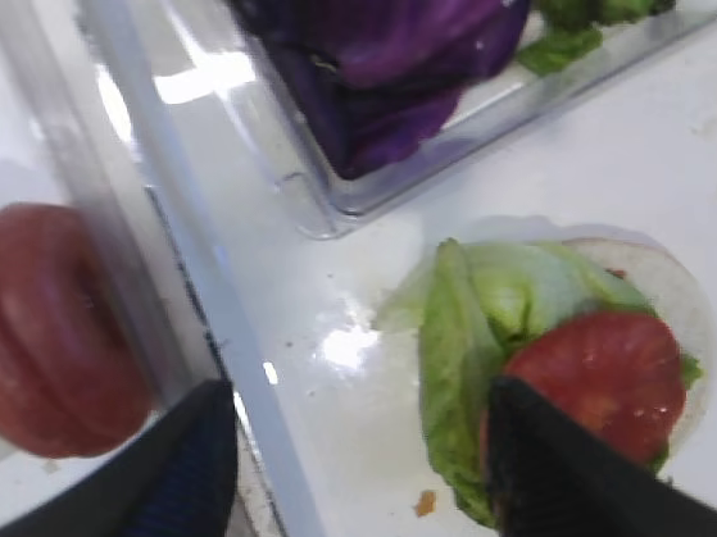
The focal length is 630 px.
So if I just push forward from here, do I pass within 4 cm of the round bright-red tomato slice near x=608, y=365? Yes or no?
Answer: No.
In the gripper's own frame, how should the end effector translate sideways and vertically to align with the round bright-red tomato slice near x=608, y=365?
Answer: 3.2 in right / 1.2 in down.
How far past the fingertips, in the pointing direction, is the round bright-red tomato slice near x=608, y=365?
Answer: Around 3.0 in.
